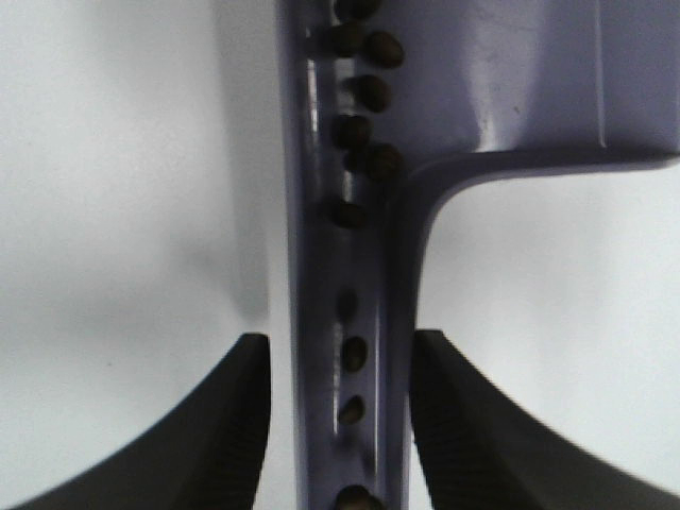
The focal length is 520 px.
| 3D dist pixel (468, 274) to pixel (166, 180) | 3.6 inches |
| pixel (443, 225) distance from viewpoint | 6.2 inches |
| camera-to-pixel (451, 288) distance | 6.4 inches |
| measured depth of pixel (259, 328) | 5.9 inches |
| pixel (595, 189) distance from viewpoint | 6.5 inches |
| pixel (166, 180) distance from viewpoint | 5.4 inches |
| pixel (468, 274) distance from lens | 6.4 inches |
